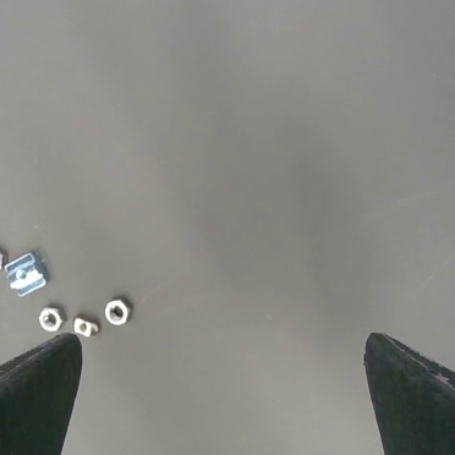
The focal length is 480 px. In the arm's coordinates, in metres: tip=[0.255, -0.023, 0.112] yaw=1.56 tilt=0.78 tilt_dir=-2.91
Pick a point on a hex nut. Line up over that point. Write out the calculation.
Hex nut: at (88, 329)
Going straight down, the gripper lands at: (268, 294)
Error right in the picture ≈ -0.101 m
Error up in the picture ≈ -0.024 m
Picture right, in the arm's axes = (cos(yaw), sin(yaw)) = (cos(1.56), sin(1.56)) = (0.011, 1.000)
Picture up, in the arm's axes = (-sin(yaw), cos(yaw)) = (-1.000, 0.011)
Move = error right × picture right + error up × picture up = -0.101 × (0.011, 1.000) + (-0.024) × (-1.000, 0.011) = (0.023, -0.101) m
Goal = tip + move = (0.255, -0.023) + (0.023, -0.101) = (0.278, -0.124) m
Length of the move = √(0.023² + (-0.101)²) = 0.104 m
Lined up to begin with (within 0.02 m)? 0.104 ≥ 0.02, so no
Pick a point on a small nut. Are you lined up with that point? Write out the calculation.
Small nut: at (53, 317)
Going straight down, the gripper lands at: (268, 294)
Error right in the picture ≈ -0.124 m
Error up in the picture ≈ -0.019 m
Picture right, in the arm's axes = (cos(yaw), sin(yaw)) = (cos(1.56), sin(1.56)) = (0.011, 1.000)
Picture up, in the arm's axes = (-sin(yaw), cos(yaw)) = (-1.000, 0.011)
Move = error right × picture right + error up × picture up = -0.124 × (0.011, 1.000) + (-0.019) × (-1.000, 0.011) = (0.018, -0.124) m
Goal = tip + move = (0.255, -0.023) + (0.018, -0.124) = (0.273, -0.147) m
Length of the move = √(0.018² + (-0.124)²) = 0.125 m
Lined up (within 0.02 m)? 0.125 ≥ 0.02, so no
